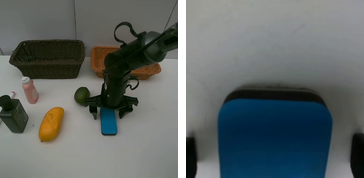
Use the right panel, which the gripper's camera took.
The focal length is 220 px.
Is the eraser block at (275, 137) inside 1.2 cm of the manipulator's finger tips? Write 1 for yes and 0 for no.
0
